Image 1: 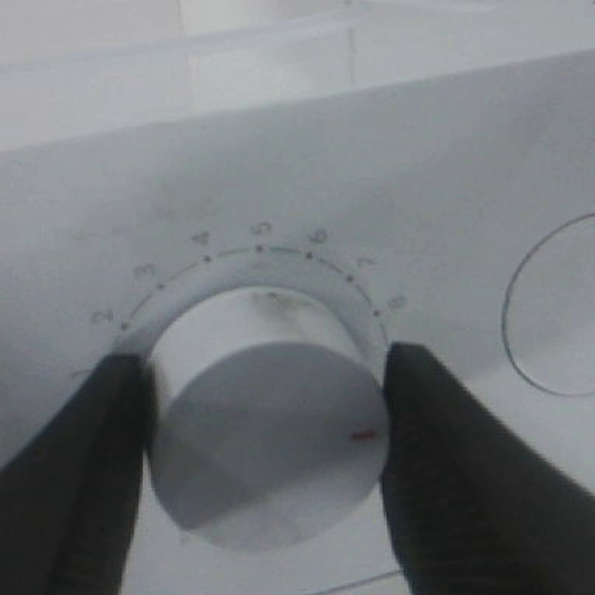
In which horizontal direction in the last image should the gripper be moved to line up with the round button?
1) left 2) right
2) right
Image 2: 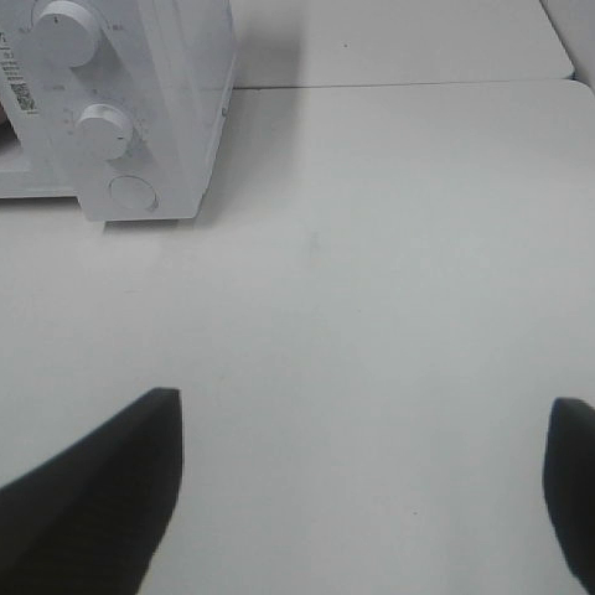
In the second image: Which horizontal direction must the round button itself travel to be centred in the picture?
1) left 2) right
2) right
